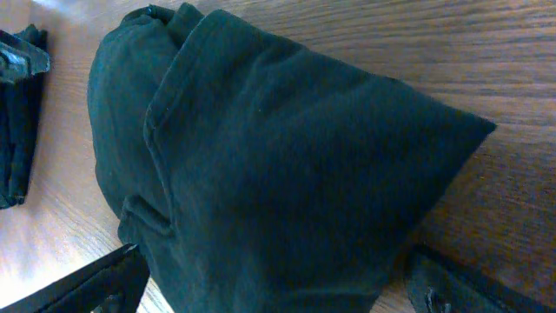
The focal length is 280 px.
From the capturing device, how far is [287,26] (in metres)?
0.150

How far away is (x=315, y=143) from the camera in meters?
0.093

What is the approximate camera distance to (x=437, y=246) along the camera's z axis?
9.5 cm

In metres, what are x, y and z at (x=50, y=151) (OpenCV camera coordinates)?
(-0.352, -0.006, 0.437)

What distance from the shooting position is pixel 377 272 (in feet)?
0.322

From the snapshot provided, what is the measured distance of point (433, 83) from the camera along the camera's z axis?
0.333 ft

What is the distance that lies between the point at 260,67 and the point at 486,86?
7.8 centimetres

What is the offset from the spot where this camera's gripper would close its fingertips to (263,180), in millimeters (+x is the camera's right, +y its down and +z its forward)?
(-4, -26, 3)

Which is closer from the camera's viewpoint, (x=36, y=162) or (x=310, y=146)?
(x=310, y=146)

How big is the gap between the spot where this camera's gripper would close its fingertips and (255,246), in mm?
9

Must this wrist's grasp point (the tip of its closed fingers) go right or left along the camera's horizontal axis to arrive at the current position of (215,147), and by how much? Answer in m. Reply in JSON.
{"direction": "left", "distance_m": 0.024}

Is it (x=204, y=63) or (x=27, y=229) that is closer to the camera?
(x=204, y=63)

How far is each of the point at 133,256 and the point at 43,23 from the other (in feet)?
2.410

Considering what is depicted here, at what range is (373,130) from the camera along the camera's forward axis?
0.090 m

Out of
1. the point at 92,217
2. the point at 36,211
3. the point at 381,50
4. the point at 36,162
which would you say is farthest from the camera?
the point at 36,162

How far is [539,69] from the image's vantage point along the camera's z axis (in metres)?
0.084

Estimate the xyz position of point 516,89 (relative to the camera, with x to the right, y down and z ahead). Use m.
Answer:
(0.074, -0.021, 0.086)

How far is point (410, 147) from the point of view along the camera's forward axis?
8.8 cm

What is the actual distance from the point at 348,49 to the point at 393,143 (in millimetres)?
57

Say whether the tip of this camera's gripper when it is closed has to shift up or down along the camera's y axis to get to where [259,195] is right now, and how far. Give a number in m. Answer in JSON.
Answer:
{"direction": "up", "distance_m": 0.021}

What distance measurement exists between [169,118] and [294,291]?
0.087 metres

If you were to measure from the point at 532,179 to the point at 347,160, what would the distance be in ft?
0.174

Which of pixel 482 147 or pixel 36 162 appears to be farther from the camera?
pixel 36 162

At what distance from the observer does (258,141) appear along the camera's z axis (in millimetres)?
100

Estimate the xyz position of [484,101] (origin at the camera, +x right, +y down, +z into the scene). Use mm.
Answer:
(68, -18, 91)

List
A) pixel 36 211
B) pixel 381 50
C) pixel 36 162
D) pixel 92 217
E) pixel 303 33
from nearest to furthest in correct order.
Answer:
pixel 381 50
pixel 303 33
pixel 92 217
pixel 36 211
pixel 36 162

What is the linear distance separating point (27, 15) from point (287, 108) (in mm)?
957
